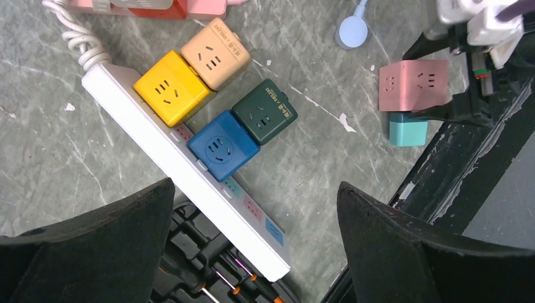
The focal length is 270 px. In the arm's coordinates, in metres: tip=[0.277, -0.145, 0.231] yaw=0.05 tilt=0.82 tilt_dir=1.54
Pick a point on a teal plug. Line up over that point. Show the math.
Teal plug: at (407, 129)
Going straight down, the gripper lands at: (250, 158)
Offset right in the picture ~ 0.201 m
Offset up in the picture ~ 0.034 m
Picture right, in the arm's axes = (cos(yaw), sin(yaw)) = (cos(0.05), sin(0.05)) = (0.999, 0.050)
Picture up, in the arm's axes = (-sin(yaw), cos(yaw)) = (-0.050, 0.999)
Move = offset right * picture right + offset up * picture up = 0.201 * (0.999, 0.050) + 0.034 * (-0.050, 0.999) = (0.199, 0.044) m
Target = tip + move = (0.277, -0.145) + (0.199, 0.044) = (0.476, -0.101) m
Distance to move = sqrt(0.199**2 + 0.044**2) = 0.204 m
Lined up before moving (within 0.02 m)? 0.204 >= 0.02, so no
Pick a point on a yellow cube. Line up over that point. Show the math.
Yellow cube: at (173, 91)
Going straight down, the gripper lands at: (250, 158)
Offset right in the picture ~ -0.081 m
Offset up in the picture ~ 0.072 m
Picture right, in the arm's axes = (cos(yaw), sin(yaw)) = (cos(0.05), sin(0.05)) = (0.999, 0.050)
Picture up, in the arm's axes = (-sin(yaw), cos(yaw)) = (-0.050, 0.999)
Move = offset right * picture right + offset up * picture up = -0.081 * (0.999, 0.050) + 0.072 * (-0.050, 0.999) = (-0.085, 0.068) m
Target = tip + move = (0.277, -0.145) + (-0.085, 0.068) = (0.192, -0.077) m
Distance to move = sqrt((-0.085)**2 + 0.068**2) = 0.109 m
Lined up before moving (within 0.02 m)? 0.109 >= 0.02, so no
